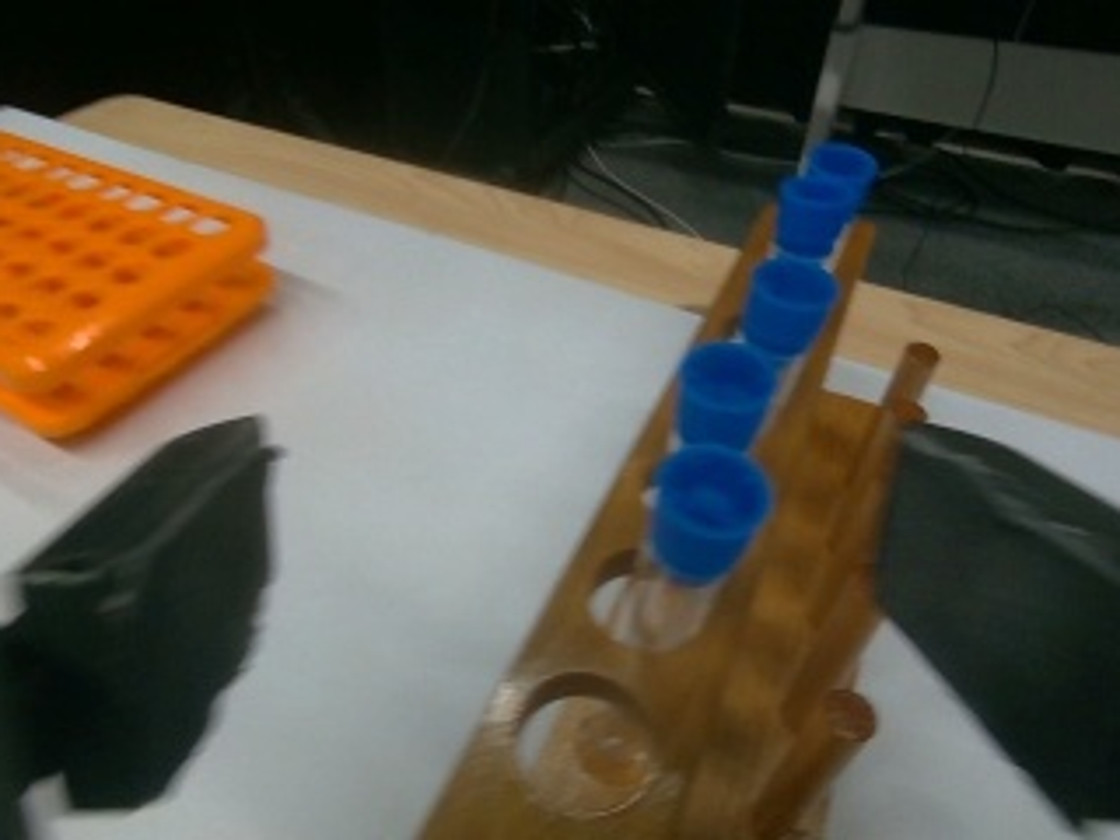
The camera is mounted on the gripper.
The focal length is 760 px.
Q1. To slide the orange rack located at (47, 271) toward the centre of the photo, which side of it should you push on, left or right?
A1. left

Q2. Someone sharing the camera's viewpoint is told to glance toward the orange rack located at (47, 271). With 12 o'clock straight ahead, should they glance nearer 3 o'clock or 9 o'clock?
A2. 9 o'clock

